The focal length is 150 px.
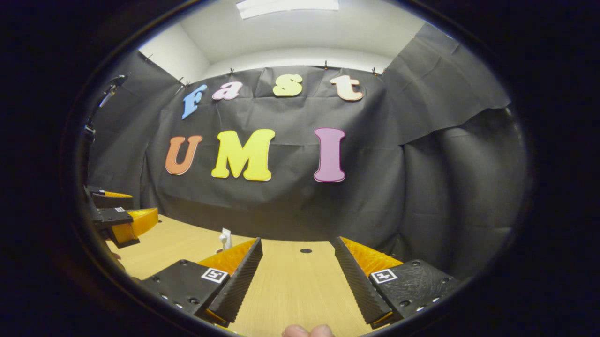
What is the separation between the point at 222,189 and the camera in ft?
2.455

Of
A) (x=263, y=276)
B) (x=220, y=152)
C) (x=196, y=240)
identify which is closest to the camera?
(x=263, y=276)

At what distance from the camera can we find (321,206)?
0.738 metres

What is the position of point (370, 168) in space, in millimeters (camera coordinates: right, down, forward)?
(368, -25, 734)

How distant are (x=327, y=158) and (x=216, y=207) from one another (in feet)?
2.206

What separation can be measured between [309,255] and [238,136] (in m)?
0.820

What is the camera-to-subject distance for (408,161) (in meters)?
0.660

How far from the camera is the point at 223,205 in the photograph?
2.390 feet

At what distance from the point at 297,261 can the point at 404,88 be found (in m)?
1.225

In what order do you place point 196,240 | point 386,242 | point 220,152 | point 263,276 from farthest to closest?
point 220,152
point 386,242
point 196,240
point 263,276

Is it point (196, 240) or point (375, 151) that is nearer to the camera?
point (196, 240)

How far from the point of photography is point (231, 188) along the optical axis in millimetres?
752

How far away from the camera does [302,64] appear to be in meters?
0.954

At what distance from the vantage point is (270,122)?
84.1 centimetres

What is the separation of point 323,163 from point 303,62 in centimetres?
104.9

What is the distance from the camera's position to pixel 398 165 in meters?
0.695

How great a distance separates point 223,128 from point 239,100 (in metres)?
0.276

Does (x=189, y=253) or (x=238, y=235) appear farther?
(x=238, y=235)

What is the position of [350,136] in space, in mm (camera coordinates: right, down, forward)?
(269, -223, 756)

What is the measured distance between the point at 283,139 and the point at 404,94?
2.745 feet

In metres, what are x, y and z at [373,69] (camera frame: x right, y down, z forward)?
(0.630, -1.016, 0.876)

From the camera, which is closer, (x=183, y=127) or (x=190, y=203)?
(x=190, y=203)

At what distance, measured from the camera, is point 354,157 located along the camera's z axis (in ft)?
2.452
